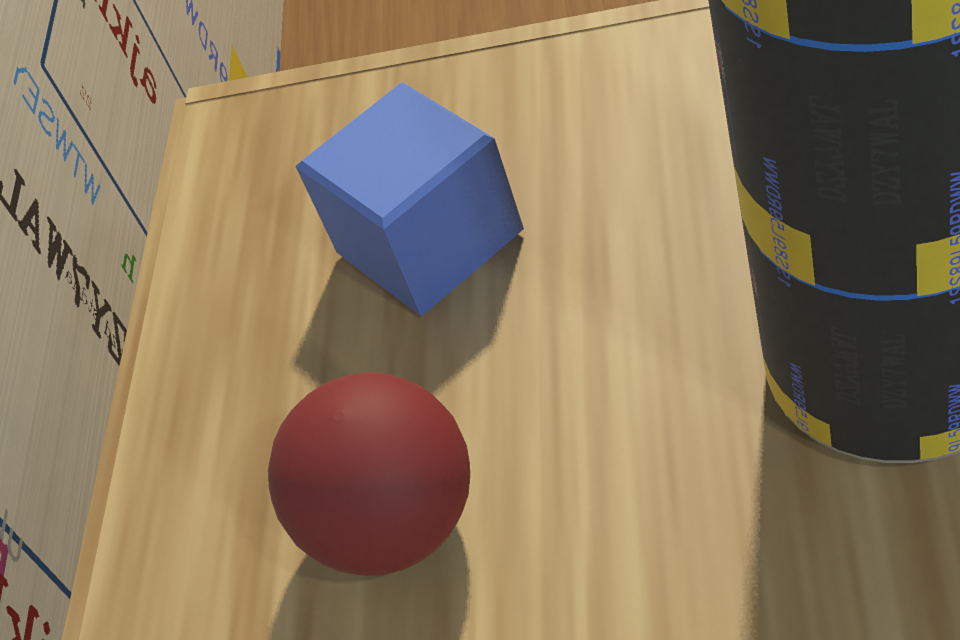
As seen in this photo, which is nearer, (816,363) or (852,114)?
(852,114)

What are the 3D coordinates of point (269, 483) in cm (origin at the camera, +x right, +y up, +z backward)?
(-4.1, -3.2, -28.0)

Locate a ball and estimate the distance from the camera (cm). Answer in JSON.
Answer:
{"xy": [369, 474], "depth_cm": 26.6}

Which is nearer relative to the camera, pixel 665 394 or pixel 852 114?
pixel 852 114

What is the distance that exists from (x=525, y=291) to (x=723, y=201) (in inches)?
1.99

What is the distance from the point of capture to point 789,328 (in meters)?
0.262

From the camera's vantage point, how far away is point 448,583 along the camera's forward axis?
0.289 metres

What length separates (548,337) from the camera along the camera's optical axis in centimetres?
32.3

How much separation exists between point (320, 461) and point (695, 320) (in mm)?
94

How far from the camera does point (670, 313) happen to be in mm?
319

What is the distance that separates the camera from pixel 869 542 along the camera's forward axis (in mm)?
273

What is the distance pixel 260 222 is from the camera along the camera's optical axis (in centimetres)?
36.9

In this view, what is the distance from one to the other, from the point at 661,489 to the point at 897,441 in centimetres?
4.8

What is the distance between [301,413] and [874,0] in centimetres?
13.5

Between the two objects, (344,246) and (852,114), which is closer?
(852,114)

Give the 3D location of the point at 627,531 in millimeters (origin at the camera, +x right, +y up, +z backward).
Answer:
(29, -42, -287)

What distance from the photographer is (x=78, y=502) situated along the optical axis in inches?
22.96

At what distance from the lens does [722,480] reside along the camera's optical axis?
28.9cm
